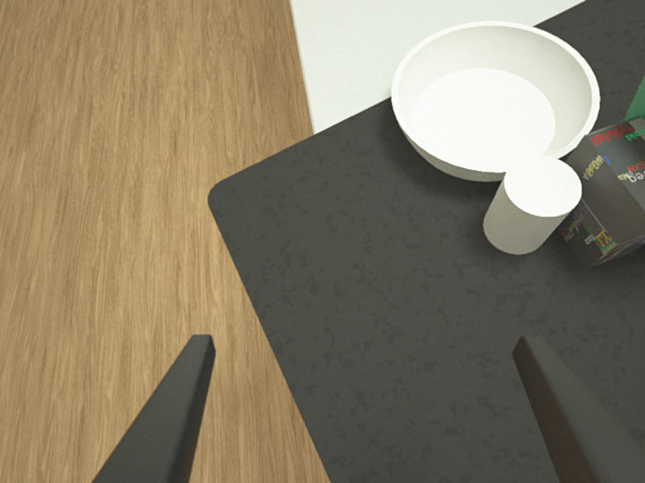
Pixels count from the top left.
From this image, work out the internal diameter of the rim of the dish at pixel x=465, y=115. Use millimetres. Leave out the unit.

127

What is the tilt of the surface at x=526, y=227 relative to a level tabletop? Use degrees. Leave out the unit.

90

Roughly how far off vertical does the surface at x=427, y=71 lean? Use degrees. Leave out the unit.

25

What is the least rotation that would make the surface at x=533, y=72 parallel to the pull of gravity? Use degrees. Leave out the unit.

27

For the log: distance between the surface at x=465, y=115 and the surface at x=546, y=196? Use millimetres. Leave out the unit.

116

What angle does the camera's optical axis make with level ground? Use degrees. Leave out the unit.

65

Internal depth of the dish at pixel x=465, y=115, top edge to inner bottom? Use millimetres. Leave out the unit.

30

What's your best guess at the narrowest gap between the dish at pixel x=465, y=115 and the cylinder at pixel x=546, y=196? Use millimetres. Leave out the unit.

4

